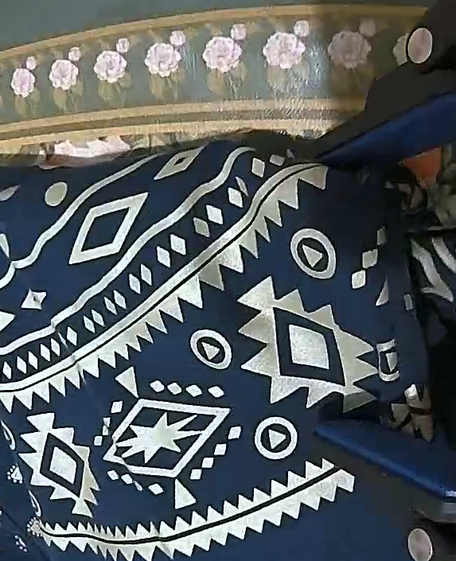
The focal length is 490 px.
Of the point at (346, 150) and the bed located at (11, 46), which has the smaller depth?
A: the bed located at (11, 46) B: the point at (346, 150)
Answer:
B
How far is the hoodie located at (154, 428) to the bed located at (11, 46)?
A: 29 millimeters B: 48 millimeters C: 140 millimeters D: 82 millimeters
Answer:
C
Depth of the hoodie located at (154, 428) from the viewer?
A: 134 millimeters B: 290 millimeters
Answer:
A
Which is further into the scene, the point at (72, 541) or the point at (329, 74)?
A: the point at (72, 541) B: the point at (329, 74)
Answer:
A
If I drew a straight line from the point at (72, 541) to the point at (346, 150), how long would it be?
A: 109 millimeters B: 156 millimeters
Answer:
B
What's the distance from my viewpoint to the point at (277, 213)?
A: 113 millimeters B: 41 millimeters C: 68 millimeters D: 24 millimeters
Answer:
A
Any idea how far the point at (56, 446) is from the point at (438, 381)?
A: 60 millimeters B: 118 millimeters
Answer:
B
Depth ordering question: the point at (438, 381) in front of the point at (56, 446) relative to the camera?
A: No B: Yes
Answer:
B
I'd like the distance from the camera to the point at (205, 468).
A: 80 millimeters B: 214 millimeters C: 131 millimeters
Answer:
C
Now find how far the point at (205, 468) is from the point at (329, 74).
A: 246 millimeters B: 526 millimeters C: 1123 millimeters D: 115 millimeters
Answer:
D
